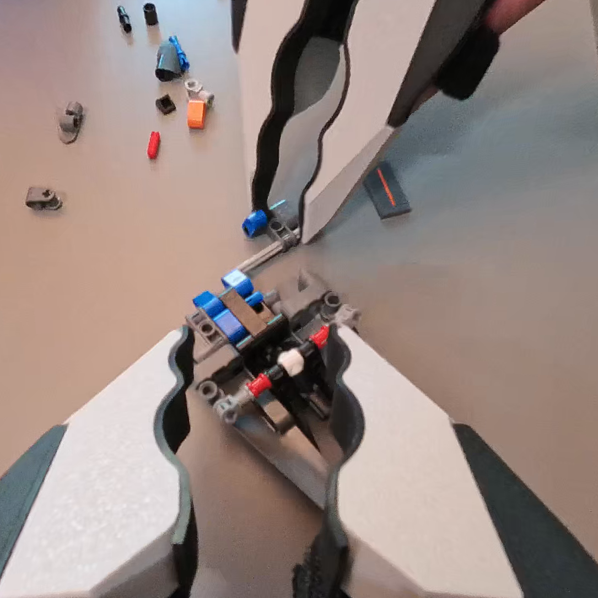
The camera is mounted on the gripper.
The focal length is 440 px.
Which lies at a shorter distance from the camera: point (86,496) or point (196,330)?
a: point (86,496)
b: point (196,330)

a

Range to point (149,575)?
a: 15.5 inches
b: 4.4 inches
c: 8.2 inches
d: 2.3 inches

d

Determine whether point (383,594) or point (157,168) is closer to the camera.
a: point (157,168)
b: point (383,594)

b

